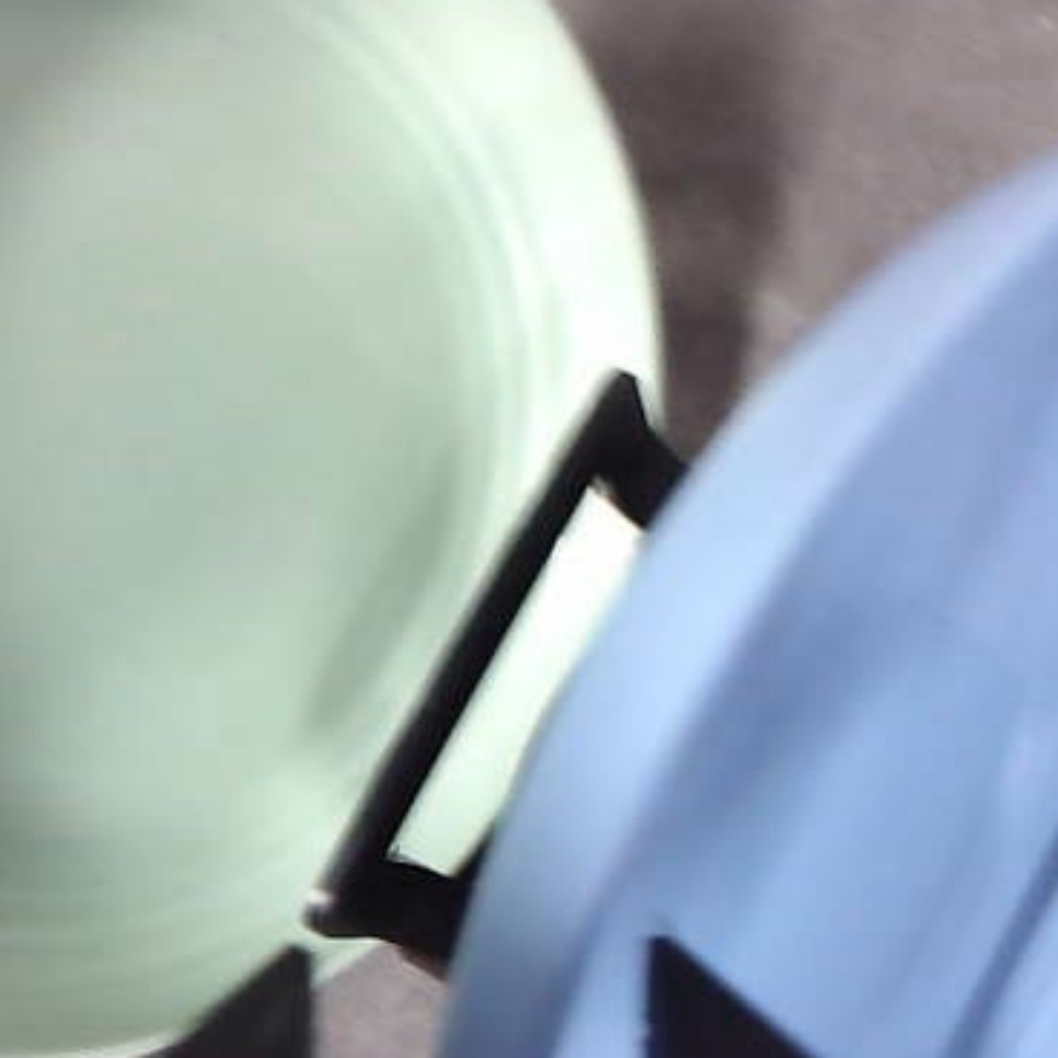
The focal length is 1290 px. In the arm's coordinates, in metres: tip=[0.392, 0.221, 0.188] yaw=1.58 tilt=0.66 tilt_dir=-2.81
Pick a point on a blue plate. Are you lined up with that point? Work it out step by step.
Blue plate: at (938, 723)
Where the gripper would land, going straight down: (481, 985)
Offset right in the picture: about 0.050 m
Offset up in the picture: about 0.037 m
Picture right, in the arm's axes = (cos(yaw), sin(yaw)) = (cos(1.58), sin(1.58)) = (-0.009, 1.000)
Picture up, in the arm's axes = (-sin(yaw), cos(yaw)) = (-1.000, -0.009)
Move = offset right * picture right + offset up * picture up = 0.050 * (-0.009, 1.000) + 0.037 * (-1.000, -0.009) = (-0.037, 0.050) m
New position = tip + move = (0.392, 0.221) + (-0.037, 0.050) = (0.355, 0.271) m
Distance to move = sqrt((-0.037)^2 + 0.050^2) = 0.062 m
Lined up (within 0.02 m)? 0.062 >= 0.02, so no
